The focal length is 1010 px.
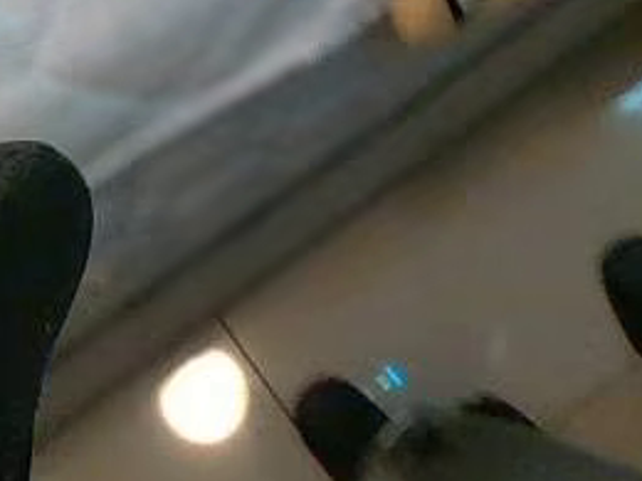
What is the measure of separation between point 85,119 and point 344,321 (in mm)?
531

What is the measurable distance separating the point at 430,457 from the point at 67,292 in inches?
15.50

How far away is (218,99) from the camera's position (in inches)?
15.06

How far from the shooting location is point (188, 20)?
13.62 inches

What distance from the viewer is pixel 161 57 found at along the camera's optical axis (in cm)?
35.0

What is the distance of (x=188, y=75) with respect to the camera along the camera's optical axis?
0.363 meters

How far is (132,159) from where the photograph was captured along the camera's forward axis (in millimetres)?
379

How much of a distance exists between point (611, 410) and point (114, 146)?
60.0 cm

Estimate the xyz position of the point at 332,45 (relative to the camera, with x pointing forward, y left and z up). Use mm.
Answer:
(396, -5, 77)

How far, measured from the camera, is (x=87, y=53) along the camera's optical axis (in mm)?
334

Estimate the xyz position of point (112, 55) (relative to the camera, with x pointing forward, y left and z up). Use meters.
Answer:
(0.338, 0.070, 0.062)

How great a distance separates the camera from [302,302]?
859 mm

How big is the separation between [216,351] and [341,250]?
0.135m

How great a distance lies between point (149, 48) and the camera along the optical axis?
0.345 metres

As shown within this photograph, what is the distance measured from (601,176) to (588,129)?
0.141 ft

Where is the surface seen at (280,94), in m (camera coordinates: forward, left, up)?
(0.416, 0.016, 0.060)

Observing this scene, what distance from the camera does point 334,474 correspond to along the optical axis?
815mm
